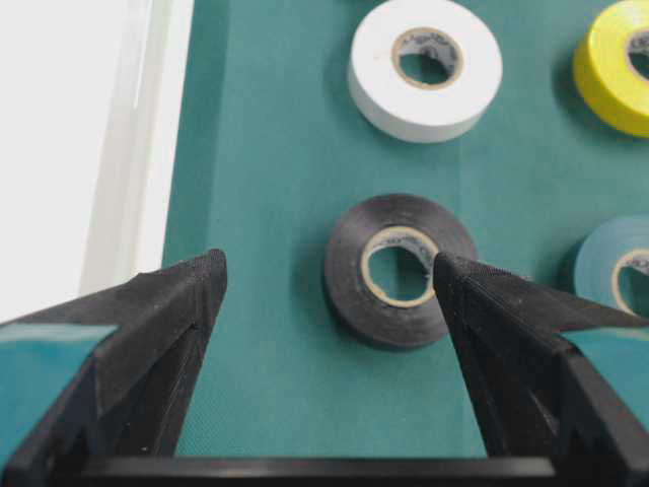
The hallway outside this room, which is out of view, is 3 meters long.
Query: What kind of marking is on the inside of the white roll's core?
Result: Dark printed lettering
Query: How much distance separates the camera from pixel (x=156, y=394)? Tell me briefly.
Result: 13.2 cm, roughly.
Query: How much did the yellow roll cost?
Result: Can't tell from the photo
Query: How much distance lies between the black roll at (x=400, y=326) and pixel (x=156, y=394), point to point? Tell me briefly.
Result: ~15.7 cm
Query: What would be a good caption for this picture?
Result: A gripper hovers over colorful rolls of tape on a green surface.
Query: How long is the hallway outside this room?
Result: The hallway is 3 meters long.
